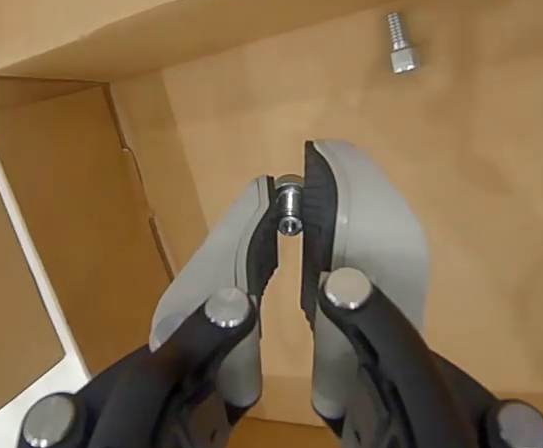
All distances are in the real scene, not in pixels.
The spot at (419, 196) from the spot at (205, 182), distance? Somewhere around 9.9 cm.
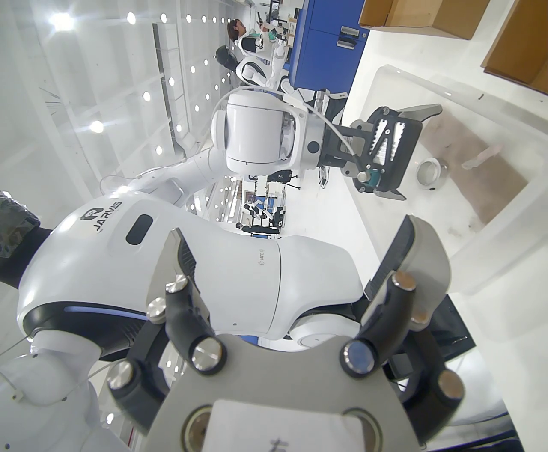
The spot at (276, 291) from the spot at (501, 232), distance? Somewhere around 33.8 cm.
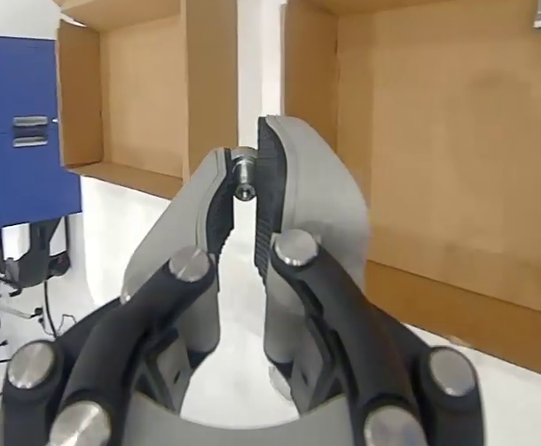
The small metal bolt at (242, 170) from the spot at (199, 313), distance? Somewhere around 4.6 cm.
